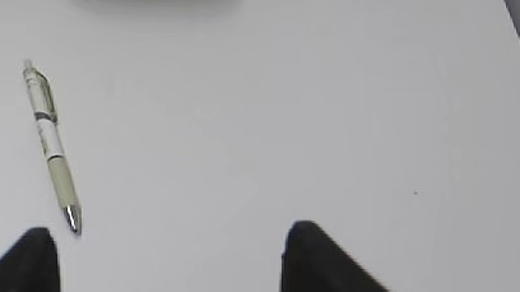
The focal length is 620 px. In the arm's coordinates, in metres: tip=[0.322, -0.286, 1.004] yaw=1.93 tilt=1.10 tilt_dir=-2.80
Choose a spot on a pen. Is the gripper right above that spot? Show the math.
Pen: at (38, 87)
Going straight down, the gripper lands: below the image
Offset right in the image ≈ -0.082 m
Offset up in the image ≈ 0.250 m
Image right, in the arm's axes = (cos(yaw), sin(yaw)) = (cos(1.93), sin(1.93)) = (-0.352, 0.936)
Image up, in the arm's axes = (-sin(yaw), cos(yaw)) = (-0.936, -0.352)
Move = offset right × image right + offset up × image up = -0.082 × (-0.352, 0.936) + 0.250 × (-0.936, -0.352) = (-0.205, -0.165) m
Target = tip + move = (0.322, -0.286) + (-0.205, -0.165) = (0.117, -0.451) m
Length of the move = √((-0.205)² + (-0.165)²) = 0.263 m
Lined up (within 0.02 m)? 0.263 ≥ 0.02, so no
